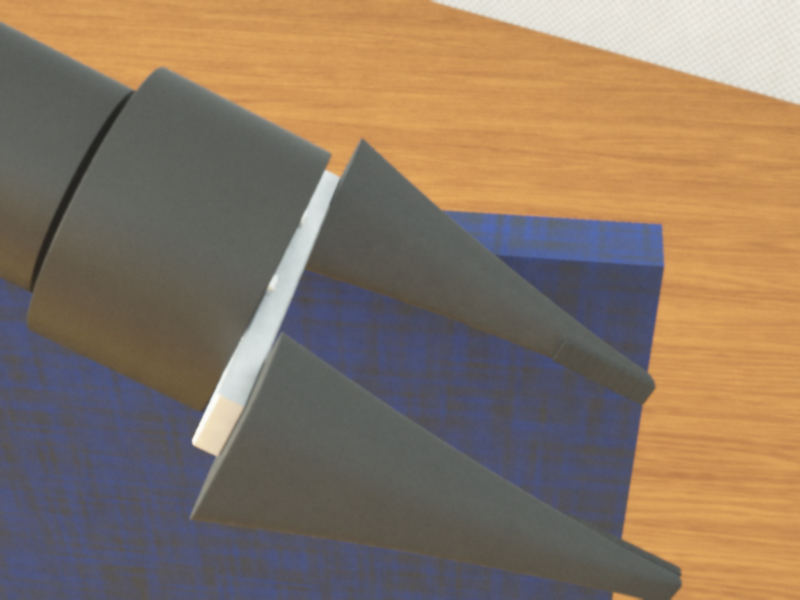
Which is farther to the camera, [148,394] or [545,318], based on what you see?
[148,394]

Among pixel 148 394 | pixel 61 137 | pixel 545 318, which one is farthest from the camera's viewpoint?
pixel 148 394

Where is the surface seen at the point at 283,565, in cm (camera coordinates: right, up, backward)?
(-4.3, -9.7, -44.0)

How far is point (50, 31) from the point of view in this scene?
2.600 meters

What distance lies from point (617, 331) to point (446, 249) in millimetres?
69

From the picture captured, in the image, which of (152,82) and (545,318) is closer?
(152,82)

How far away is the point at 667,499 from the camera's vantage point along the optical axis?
5.099ft

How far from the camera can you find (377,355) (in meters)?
0.367

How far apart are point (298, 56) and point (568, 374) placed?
87.13 inches

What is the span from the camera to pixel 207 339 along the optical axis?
24.3cm

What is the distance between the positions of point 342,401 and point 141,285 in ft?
0.161

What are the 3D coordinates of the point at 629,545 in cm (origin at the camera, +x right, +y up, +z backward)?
(4.8, -5.1, -25.0)

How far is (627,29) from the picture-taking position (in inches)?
96.09

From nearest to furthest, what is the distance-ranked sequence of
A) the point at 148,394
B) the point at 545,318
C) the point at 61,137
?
the point at 61,137 → the point at 545,318 → the point at 148,394

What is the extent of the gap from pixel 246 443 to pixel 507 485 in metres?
0.057

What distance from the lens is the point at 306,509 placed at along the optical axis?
0.221 m

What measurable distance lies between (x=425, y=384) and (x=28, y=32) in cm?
244.5

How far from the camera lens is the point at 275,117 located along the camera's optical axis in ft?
7.570

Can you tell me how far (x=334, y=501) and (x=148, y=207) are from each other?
2.71 inches

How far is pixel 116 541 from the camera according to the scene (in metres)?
0.444

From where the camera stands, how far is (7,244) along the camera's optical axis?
9.74 inches

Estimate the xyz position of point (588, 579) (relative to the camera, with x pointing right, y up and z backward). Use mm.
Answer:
(38, -56, -242)
